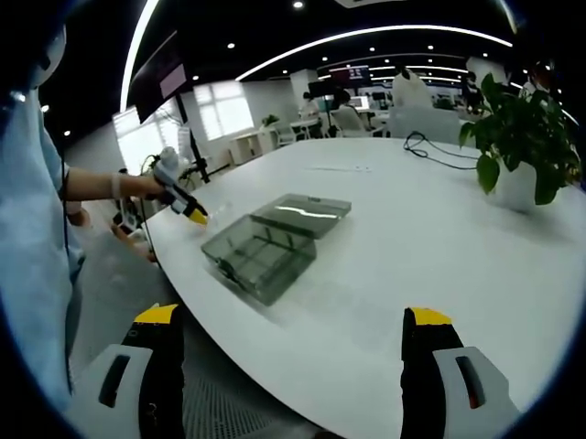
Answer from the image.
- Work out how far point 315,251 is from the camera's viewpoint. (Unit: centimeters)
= 28.8
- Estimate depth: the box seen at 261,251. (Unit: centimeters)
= 33.6
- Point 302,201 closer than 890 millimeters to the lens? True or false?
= True
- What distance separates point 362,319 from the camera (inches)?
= 7.5
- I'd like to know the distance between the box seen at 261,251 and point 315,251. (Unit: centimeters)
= 10.2
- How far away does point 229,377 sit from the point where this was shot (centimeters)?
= 16.1
